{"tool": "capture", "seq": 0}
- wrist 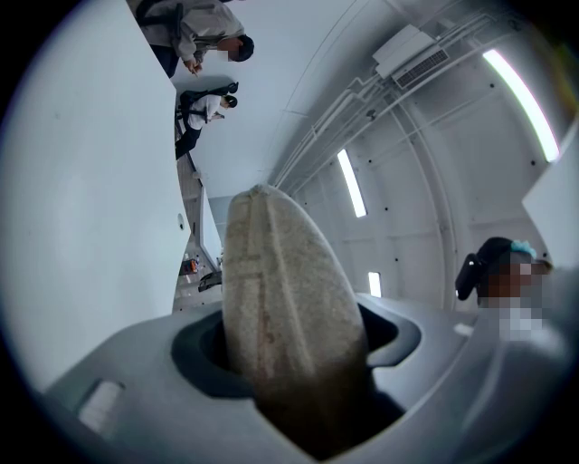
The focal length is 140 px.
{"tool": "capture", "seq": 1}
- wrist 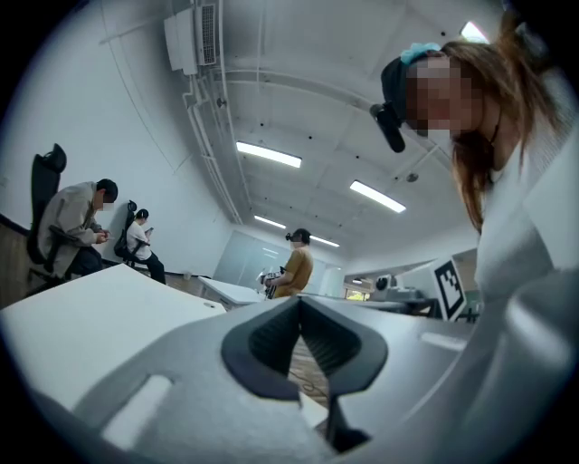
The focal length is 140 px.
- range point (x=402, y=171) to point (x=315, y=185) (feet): 6.7
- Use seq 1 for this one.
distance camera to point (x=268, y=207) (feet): 16.5
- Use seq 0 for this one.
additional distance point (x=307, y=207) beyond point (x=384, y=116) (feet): 10.0
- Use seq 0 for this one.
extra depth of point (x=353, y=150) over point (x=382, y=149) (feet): 1.8
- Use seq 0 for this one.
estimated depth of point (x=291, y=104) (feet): 6.5
